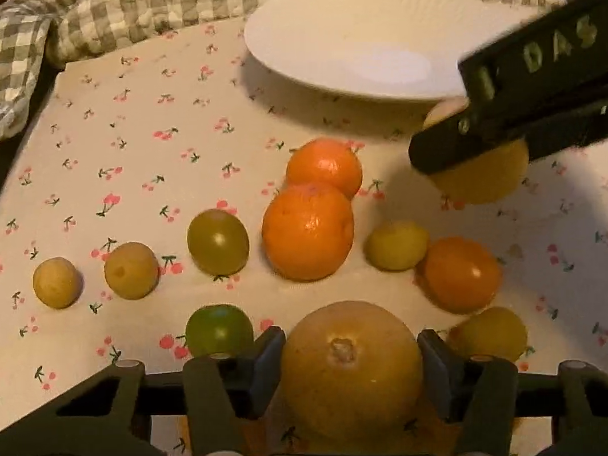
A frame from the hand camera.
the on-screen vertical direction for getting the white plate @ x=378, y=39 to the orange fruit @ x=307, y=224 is down
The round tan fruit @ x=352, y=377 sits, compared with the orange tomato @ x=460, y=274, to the left in the photo.
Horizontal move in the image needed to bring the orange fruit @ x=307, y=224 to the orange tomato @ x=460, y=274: right.
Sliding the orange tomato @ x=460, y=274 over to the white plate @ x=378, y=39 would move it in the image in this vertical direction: up.
